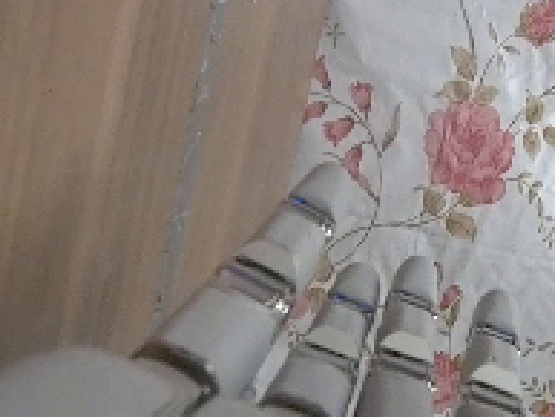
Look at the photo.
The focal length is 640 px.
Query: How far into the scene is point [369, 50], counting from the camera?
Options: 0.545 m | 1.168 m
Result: 0.545 m
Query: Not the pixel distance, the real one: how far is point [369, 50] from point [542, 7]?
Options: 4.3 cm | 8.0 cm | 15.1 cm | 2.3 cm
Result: 15.1 cm
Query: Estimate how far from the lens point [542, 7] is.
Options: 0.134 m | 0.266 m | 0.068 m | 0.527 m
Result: 0.527 m
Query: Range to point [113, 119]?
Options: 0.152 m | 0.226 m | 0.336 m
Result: 0.226 m
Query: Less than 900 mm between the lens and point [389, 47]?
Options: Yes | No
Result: Yes
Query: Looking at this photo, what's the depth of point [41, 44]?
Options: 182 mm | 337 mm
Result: 182 mm
